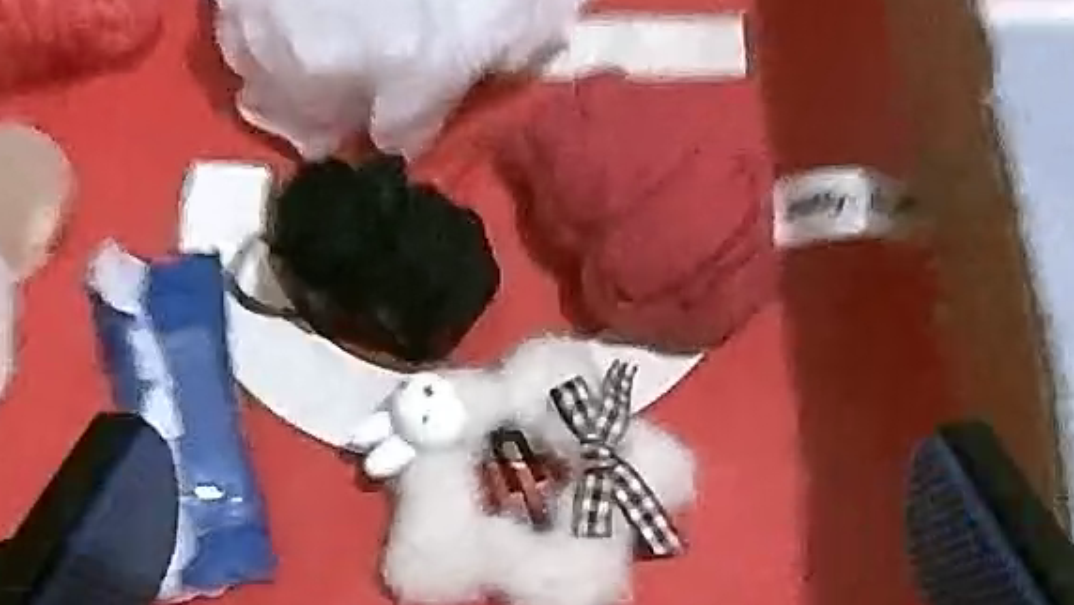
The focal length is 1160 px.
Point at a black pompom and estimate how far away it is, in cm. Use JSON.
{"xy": [391, 265], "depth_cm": 22.9}
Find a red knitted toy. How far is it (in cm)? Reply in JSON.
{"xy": [641, 190], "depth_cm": 23.0}
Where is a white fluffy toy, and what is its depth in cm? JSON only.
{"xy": [453, 555], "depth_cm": 20.1}
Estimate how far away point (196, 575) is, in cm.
20.3
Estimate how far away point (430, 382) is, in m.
0.215
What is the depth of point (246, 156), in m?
0.282
